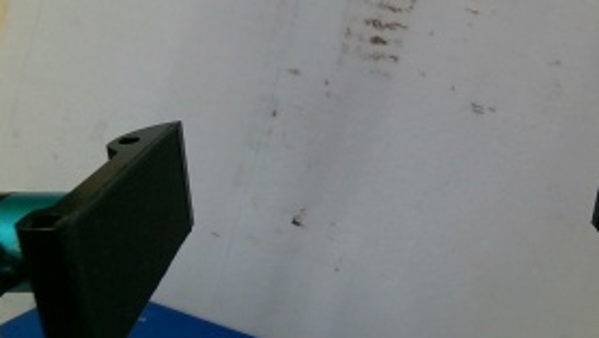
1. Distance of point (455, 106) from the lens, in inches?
11.9 inches
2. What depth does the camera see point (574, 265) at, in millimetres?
298 millimetres
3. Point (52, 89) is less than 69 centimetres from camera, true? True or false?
True
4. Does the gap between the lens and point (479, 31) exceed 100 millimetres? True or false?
True
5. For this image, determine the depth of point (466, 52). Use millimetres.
297 millimetres
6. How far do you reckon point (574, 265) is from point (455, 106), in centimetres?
13.3 centimetres
